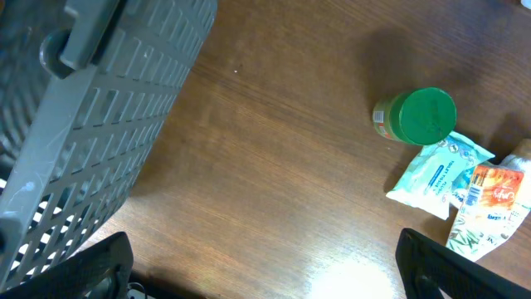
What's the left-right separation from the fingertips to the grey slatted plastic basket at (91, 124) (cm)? left by 11.0 centimetres
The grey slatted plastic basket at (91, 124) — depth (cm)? 16.9 centimetres
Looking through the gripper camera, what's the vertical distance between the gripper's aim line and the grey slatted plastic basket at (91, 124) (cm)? up by 1.2 centimetres
